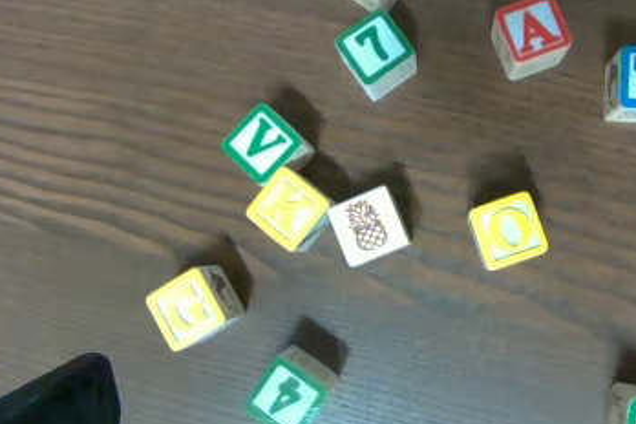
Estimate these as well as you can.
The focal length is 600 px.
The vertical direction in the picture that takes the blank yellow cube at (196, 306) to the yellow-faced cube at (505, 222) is up.
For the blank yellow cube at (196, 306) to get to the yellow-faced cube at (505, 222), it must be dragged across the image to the right.
